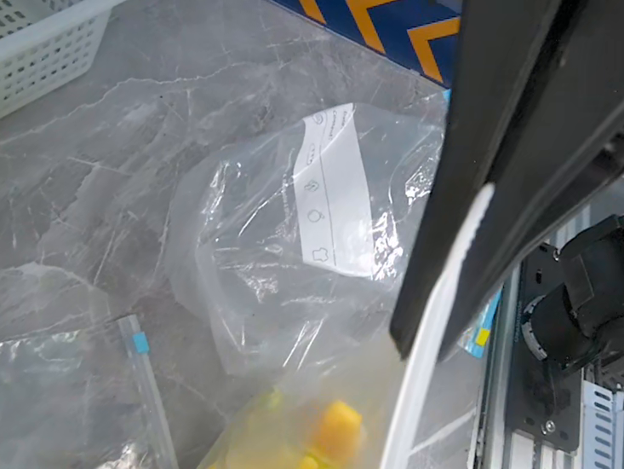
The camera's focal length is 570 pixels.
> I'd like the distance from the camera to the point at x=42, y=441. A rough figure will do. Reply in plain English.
Its depth is about 390 millimeters.
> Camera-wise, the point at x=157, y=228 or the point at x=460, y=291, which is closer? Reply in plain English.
It's the point at x=460, y=291.
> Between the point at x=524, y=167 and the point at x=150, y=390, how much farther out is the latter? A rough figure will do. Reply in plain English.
Roughly 322 millimeters farther from the camera.
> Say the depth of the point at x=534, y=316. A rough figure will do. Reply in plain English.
511 millimeters.
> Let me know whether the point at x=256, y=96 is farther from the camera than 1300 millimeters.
No.
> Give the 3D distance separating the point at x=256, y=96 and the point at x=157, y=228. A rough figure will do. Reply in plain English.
Around 174 millimeters.
